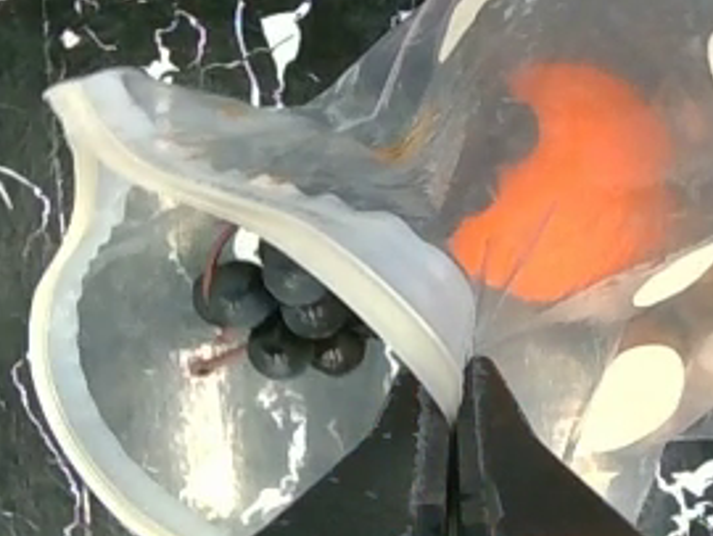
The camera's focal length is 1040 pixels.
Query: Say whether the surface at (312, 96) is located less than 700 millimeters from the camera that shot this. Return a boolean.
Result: true
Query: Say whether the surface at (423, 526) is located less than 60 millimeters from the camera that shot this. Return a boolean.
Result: false
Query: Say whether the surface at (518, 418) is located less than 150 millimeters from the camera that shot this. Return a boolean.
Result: true
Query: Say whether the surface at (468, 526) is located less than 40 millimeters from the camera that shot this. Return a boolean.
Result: false
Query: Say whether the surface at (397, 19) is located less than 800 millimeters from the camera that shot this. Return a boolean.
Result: true
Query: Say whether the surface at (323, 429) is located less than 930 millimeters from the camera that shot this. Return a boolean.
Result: true
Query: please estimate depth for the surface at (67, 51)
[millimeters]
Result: ~391 millimeters
